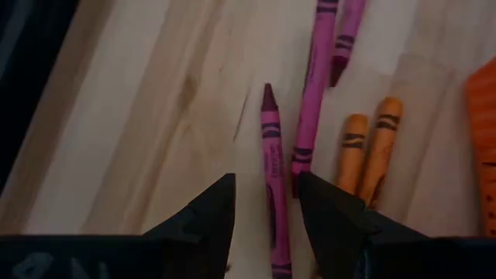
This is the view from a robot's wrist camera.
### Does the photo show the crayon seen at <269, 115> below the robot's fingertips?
No.

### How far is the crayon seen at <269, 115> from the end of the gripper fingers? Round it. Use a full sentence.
Measured from the fingertips, the crayon seen at <269, 115> is 3 cm away.

